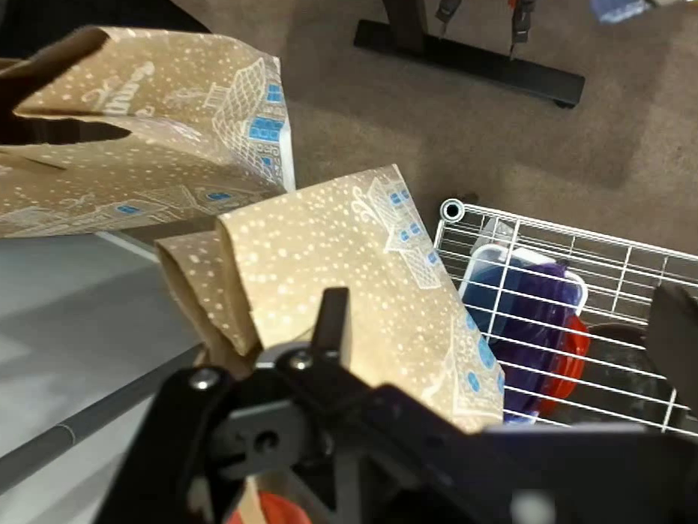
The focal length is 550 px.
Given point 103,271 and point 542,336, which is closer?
point 542,336

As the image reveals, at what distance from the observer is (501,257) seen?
0.868 metres

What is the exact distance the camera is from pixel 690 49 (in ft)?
4.923

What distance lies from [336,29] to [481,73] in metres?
0.462

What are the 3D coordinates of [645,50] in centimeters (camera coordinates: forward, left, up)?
(152.0, -85.7, 61.3)

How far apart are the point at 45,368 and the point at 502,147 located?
4.164 feet

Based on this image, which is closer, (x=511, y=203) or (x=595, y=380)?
(x=595, y=380)

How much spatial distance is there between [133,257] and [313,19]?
89.9 cm

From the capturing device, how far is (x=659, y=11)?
1.504 meters

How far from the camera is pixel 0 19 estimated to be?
108.2 centimetres

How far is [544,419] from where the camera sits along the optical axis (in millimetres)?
850

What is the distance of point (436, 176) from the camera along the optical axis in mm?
1651

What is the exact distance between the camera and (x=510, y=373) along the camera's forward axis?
0.818 metres

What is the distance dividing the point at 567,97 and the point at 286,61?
0.849 m

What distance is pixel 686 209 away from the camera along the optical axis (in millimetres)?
1539

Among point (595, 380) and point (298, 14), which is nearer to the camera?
point (595, 380)

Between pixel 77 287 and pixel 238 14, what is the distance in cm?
95.2

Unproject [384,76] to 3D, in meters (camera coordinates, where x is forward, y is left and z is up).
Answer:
(1.653, -0.108, 0.558)

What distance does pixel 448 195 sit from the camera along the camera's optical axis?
1649 millimetres

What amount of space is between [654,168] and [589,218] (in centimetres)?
23.5

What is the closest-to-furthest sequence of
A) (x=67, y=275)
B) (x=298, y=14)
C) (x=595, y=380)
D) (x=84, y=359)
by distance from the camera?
1. (x=595, y=380)
2. (x=84, y=359)
3. (x=67, y=275)
4. (x=298, y=14)

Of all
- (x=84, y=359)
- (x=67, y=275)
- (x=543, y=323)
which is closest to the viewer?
(x=543, y=323)

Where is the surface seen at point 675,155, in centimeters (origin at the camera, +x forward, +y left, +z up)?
(153.2, -95.6, 31.4)
